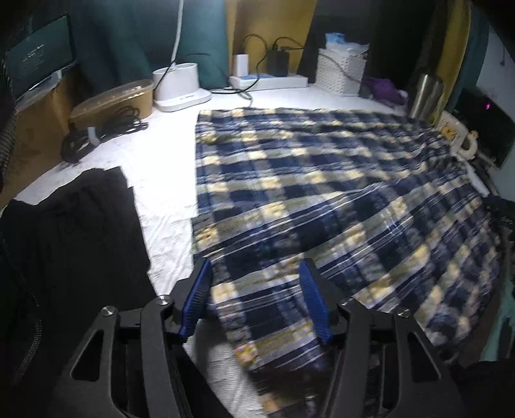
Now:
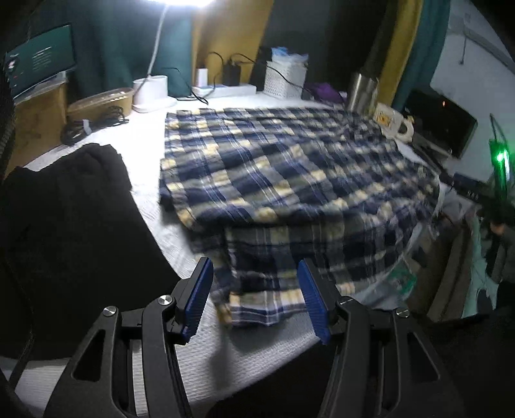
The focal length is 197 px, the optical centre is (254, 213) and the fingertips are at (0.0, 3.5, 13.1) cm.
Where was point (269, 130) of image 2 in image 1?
[340, 148]
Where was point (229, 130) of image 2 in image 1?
[288, 148]
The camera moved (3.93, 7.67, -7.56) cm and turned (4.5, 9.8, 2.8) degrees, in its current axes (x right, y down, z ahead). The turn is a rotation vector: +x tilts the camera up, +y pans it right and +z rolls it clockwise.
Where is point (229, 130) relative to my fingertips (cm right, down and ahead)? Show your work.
Match in image 1: (288, 148)
Lens distortion: too large to triangulate
Depth by eye ≈ 28.7 cm
Right of the camera ≈ -3.9 cm
Down from the camera ≈ -13.1 cm
From the fingertips = (right, down, depth) - fingertips = (-3.9, -13.1, 28.7) - (0.0, 3.5, 13.1) = (-3.9, -16.6, 15.6) cm
If I closed now, would that point be between the fingertips? no
